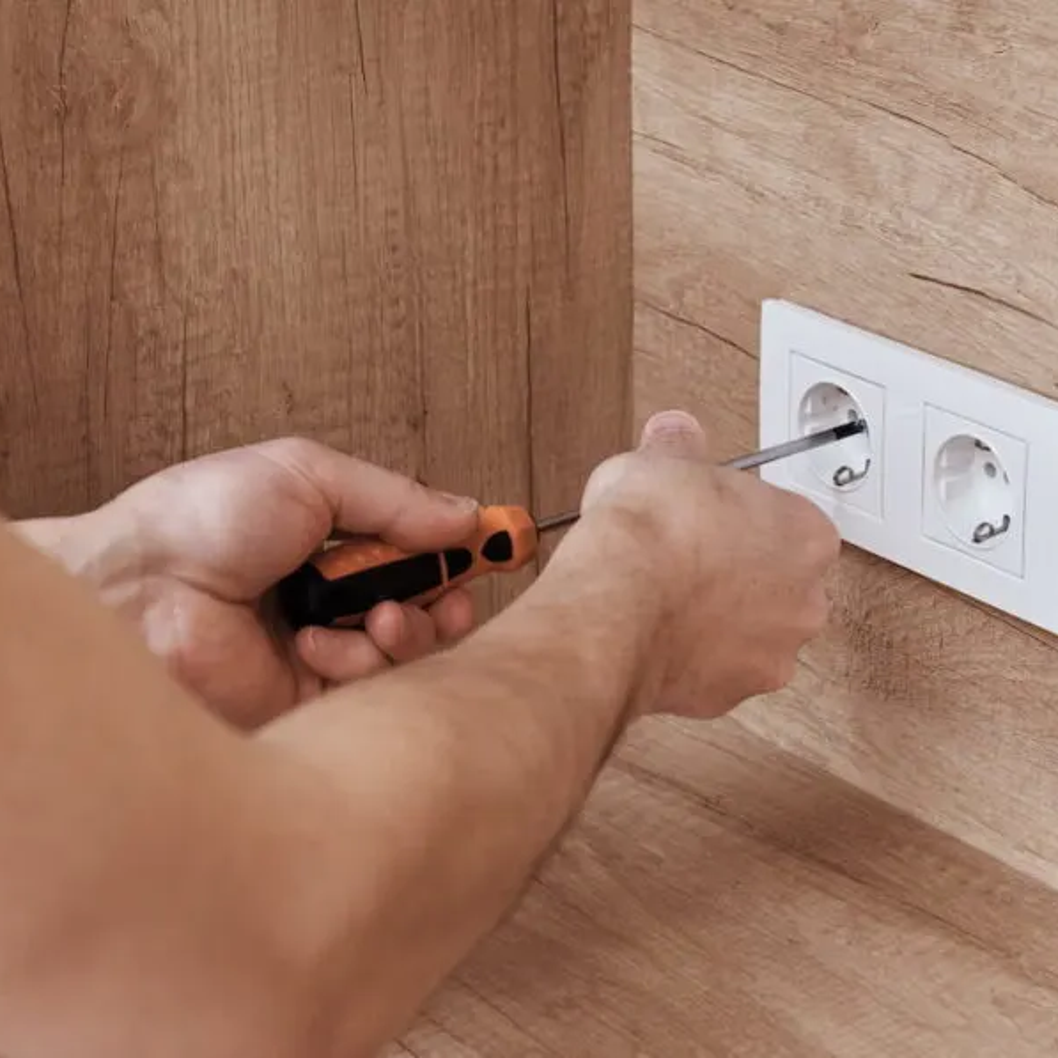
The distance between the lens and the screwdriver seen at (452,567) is 113.0 cm.
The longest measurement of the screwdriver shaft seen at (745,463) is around 11.6 cm.
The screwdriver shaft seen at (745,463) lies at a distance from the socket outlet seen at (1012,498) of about 9.6 cm.
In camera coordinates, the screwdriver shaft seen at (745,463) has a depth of 117.9 cm.
